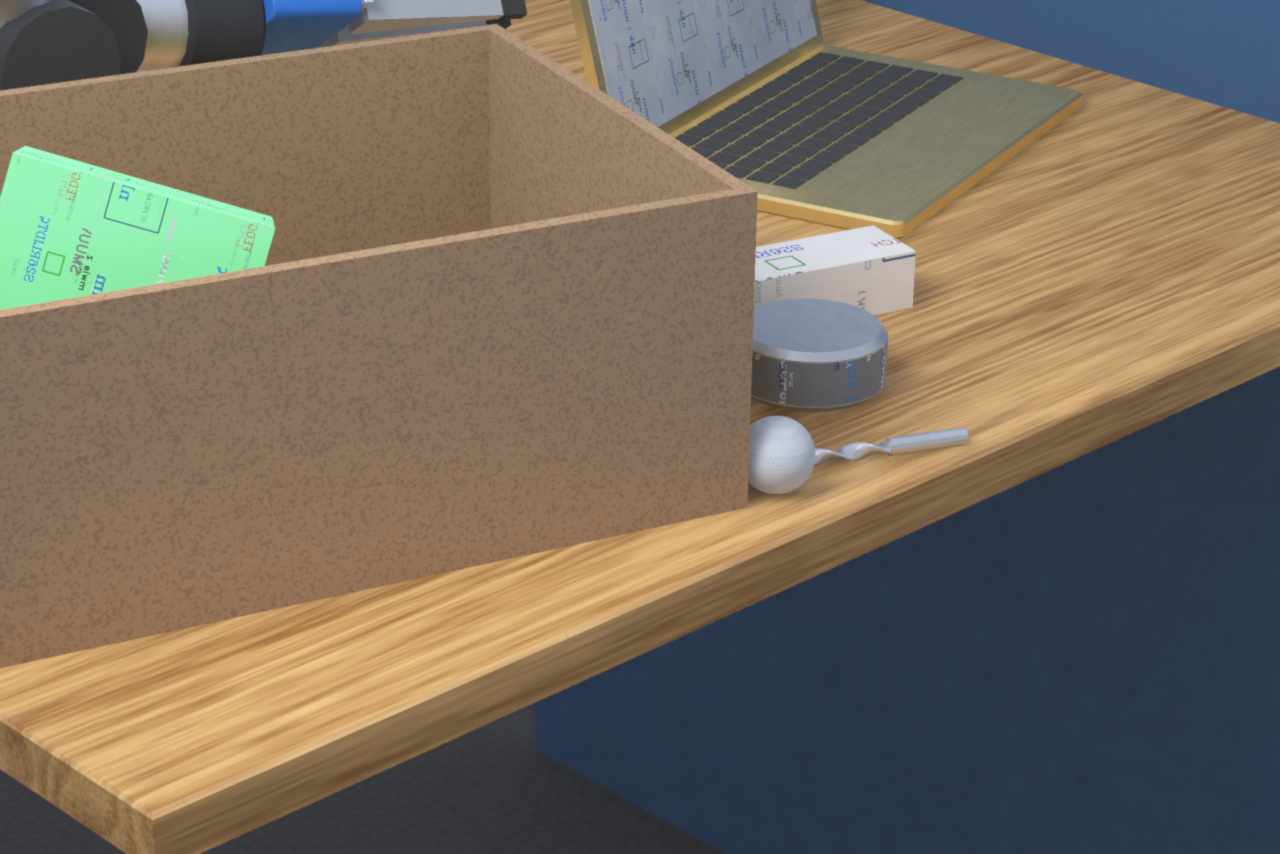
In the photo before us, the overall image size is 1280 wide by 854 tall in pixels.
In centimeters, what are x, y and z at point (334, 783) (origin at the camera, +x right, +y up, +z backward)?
(-13.4, -15.7, -137.6)

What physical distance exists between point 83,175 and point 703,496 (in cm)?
35.1

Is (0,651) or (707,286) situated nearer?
(0,651)

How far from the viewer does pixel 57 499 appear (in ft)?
4.590

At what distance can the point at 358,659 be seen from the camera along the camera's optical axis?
1.431 meters

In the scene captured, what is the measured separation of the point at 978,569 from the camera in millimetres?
2476

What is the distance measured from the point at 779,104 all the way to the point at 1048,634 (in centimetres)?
54.3

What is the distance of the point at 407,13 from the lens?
75.37 inches

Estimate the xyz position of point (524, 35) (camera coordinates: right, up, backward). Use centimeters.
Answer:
(-8.5, 28.8, -230.1)

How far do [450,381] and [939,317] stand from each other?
0.436 metres

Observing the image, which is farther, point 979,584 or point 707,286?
point 979,584

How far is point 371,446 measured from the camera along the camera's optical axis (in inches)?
57.67

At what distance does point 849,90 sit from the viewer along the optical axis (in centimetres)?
215.7

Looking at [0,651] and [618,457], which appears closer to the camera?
[0,651]

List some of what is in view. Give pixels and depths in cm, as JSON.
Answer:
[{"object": "ball", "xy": [779, 455], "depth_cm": 157.3}, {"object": "can", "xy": [816, 355], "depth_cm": 167.6}]

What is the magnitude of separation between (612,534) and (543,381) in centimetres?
9.8

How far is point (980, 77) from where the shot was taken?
7.179 feet

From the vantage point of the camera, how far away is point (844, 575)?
2591mm
